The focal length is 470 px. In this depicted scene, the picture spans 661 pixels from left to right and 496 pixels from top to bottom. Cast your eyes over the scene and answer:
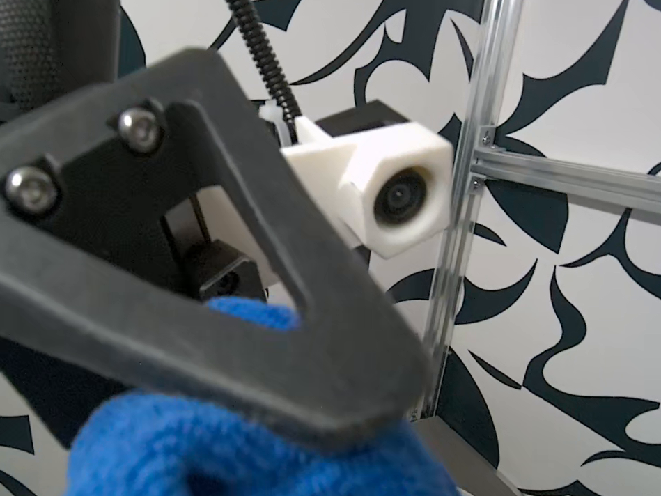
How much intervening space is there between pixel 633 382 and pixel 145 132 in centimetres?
64.0

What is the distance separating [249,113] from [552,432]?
2.280 feet

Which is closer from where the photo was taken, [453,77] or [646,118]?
[646,118]

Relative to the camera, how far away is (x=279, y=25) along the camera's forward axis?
0.56 metres

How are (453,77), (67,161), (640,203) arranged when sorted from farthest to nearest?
(453,77), (640,203), (67,161)

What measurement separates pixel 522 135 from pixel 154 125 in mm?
675

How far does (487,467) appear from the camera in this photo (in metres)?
0.71

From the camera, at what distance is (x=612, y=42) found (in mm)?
586

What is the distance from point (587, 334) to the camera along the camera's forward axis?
0.62 meters

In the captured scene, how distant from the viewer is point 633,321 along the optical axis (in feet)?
1.88

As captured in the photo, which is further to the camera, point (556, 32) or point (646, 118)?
point (556, 32)

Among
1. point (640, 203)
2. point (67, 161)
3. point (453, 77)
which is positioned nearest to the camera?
point (67, 161)

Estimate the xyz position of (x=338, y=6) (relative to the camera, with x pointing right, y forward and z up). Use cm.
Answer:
(0.4, 59.5, 27.0)

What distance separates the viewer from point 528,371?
68.4 centimetres

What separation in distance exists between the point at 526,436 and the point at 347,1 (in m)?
0.59

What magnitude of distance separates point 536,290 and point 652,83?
0.25 metres

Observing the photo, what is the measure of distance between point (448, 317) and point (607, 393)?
24.2 cm

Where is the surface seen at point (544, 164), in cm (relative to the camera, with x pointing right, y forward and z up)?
(25.7, 63.4, 9.4)

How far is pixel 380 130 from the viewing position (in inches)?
5.82

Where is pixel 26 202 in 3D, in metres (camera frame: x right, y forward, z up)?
(-0.045, 0.064, 0.006)

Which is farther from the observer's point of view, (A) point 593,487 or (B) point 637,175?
(A) point 593,487

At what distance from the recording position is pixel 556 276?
0.65 m

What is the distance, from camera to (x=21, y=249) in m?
0.06
